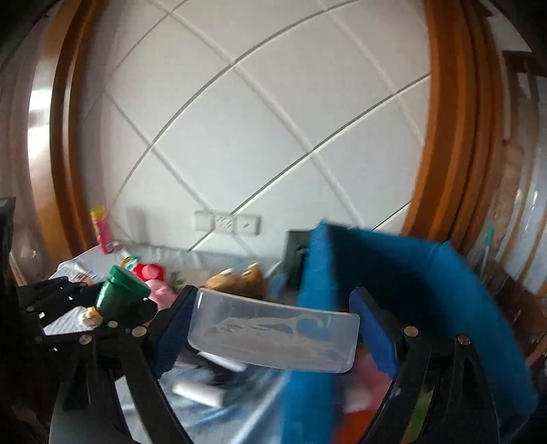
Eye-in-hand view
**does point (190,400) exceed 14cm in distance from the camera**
Yes.

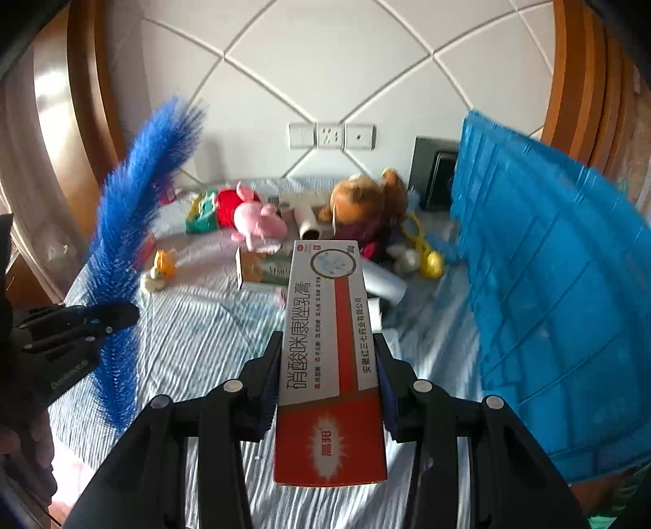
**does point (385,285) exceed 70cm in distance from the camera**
No.

